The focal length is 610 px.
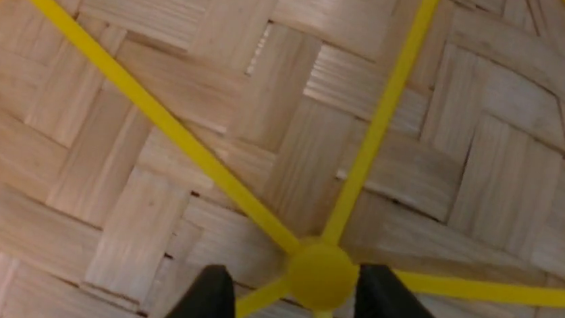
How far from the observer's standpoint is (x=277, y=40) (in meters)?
0.145

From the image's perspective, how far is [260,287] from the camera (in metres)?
0.137

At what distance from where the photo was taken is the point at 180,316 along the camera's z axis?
3.66 inches

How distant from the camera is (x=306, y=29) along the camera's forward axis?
5.73 inches

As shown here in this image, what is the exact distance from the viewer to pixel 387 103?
0.145 metres

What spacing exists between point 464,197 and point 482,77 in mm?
31

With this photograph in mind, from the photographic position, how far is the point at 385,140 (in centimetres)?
14.4

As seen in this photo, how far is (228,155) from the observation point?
0.140m

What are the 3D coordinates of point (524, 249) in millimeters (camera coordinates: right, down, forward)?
(58, 22, 147)

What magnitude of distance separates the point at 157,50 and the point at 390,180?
2.47 inches

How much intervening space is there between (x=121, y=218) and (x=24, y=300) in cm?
2.8

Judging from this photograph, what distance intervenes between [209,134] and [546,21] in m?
0.093

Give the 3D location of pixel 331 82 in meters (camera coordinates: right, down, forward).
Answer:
(0.012, -0.018, 0.144)

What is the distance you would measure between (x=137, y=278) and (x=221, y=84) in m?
0.048

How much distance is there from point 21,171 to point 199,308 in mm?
68

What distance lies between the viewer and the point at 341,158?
14.2cm

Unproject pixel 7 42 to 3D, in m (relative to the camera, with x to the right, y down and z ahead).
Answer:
(-0.066, -0.028, 0.147)

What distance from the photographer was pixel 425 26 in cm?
15.1
